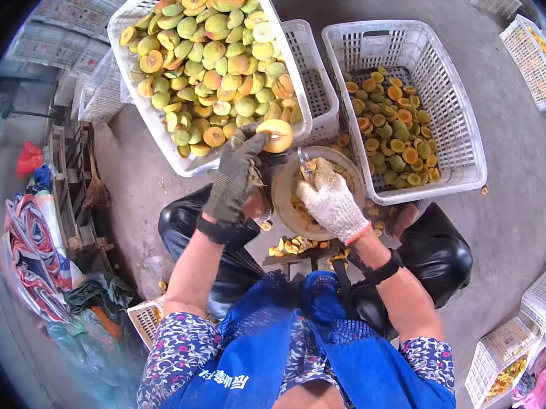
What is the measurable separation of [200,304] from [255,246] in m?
0.514

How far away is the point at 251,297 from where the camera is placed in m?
0.404

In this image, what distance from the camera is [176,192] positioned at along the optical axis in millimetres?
937

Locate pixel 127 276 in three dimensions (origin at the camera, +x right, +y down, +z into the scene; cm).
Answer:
(-101.9, 48.3, 115.8)

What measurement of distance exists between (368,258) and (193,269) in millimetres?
265

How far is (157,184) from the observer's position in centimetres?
99.2

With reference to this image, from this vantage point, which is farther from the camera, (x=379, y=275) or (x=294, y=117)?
(x=294, y=117)

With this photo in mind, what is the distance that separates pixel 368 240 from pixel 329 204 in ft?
0.245

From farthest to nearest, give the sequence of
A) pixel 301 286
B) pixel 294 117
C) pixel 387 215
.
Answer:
pixel 387 215 → pixel 294 117 → pixel 301 286

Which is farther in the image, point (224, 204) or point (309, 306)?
point (309, 306)

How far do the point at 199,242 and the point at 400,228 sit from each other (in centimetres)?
57.4

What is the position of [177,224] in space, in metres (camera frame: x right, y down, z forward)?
(-0.200, 0.040, 0.412)

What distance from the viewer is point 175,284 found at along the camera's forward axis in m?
0.305

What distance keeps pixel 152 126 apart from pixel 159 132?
0.027m

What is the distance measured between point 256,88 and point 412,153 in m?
0.518

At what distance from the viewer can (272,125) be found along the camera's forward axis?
309 mm

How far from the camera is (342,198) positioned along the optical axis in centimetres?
28.4

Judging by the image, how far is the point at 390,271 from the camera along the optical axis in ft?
0.882

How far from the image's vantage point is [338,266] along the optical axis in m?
0.485

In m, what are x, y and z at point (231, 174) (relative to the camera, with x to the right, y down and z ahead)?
(-0.059, -0.042, 0.294)

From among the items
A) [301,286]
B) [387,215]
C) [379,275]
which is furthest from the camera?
[387,215]

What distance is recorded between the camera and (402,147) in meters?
0.561

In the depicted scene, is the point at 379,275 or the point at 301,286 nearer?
the point at 379,275
